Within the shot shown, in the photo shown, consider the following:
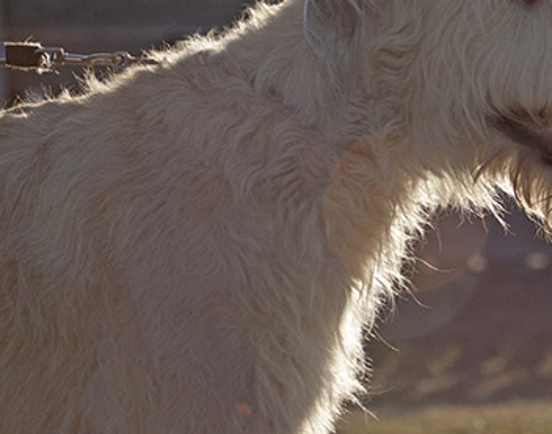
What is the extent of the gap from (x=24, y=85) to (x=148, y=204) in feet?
12.9

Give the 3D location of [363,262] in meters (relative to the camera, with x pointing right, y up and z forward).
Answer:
(0.23, -0.12, 2.71)

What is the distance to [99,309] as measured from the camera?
2.58 metres

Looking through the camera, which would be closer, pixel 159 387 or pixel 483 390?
pixel 159 387

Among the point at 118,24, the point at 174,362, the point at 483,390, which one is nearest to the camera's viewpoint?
the point at 174,362

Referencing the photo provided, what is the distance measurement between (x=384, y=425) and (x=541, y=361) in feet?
8.13

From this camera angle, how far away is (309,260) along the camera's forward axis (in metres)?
2.56

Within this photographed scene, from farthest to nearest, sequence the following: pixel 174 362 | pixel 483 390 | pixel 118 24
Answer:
pixel 483 390
pixel 118 24
pixel 174 362

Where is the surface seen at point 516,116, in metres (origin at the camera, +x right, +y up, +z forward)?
(0.62, 0.26, 2.66)

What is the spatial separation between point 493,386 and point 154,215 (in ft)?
20.9

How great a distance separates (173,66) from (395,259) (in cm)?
81

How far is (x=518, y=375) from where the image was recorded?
8661mm

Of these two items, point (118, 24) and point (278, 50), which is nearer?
point (278, 50)

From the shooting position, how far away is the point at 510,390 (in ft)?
27.3

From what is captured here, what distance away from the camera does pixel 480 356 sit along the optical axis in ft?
29.6

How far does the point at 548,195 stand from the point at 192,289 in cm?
99

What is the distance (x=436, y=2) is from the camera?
261 cm

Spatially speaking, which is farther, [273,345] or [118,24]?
[118,24]

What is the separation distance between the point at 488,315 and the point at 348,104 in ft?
24.1

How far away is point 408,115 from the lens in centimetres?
265

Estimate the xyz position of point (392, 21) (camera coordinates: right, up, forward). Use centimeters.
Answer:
(30, 51, 264)

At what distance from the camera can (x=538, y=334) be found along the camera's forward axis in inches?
372

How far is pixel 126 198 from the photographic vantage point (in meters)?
2.59
